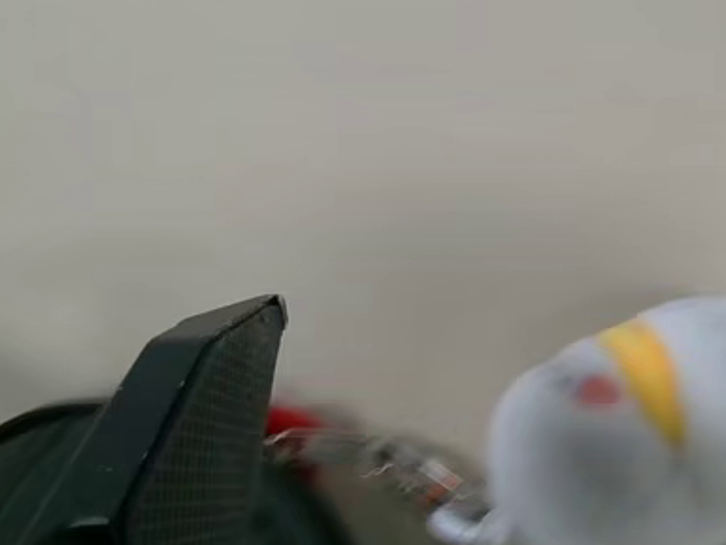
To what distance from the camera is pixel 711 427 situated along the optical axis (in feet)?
0.433

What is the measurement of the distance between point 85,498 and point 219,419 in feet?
0.065

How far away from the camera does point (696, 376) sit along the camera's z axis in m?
0.136

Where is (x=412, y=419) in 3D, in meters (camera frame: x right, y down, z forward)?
(0.013, 0.037, 0.186)

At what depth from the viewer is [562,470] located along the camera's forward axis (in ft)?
0.454

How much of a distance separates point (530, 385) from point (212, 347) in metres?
0.088

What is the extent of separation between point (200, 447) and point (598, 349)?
0.095 metres

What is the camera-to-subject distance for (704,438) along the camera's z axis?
0.432 feet

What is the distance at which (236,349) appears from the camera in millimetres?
88

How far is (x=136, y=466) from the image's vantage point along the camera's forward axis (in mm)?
66

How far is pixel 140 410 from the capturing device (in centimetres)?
7.3

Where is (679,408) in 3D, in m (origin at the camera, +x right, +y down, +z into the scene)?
(0.059, 0.025, 0.133)

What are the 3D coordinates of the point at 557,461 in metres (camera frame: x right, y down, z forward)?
(0.037, 0.036, 0.139)

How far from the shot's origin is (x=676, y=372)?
13.7 centimetres

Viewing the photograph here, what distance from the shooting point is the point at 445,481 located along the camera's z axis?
175mm
